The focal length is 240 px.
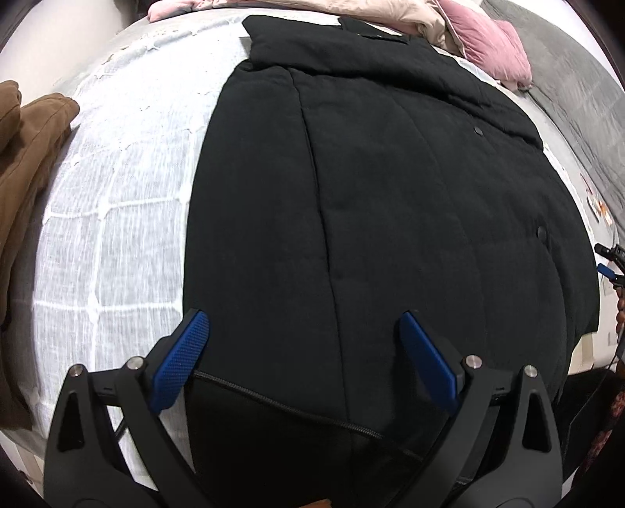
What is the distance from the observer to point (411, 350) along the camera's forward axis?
91 mm

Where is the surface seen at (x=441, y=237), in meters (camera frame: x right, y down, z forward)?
(0.087, -0.007, 0.135)

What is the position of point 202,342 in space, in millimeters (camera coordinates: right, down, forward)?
(-44, 41, 92)

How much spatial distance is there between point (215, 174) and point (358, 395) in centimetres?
14.2

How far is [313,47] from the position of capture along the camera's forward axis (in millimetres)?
201

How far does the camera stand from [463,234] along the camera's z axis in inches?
5.47

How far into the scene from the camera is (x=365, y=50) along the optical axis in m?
0.205

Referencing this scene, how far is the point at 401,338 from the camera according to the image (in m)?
0.102

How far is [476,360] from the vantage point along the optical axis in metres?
0.063

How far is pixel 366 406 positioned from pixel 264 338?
57mm

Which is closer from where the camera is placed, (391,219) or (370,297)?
(370,297)

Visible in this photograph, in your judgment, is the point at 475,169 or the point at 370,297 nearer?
the point at 370,297

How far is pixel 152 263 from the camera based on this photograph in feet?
0.363

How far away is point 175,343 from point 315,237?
0.082 metres

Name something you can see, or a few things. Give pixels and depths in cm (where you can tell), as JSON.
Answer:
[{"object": "white lace-patterned bedspread", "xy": [116, 218]}, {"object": "brown garment", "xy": [27, 164]}, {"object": "large black quilted coat", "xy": [390, 203], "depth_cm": 14.0}]

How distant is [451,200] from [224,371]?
0.585 ft

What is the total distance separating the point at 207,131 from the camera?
150 mm

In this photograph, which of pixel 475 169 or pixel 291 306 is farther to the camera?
pixel 475 169
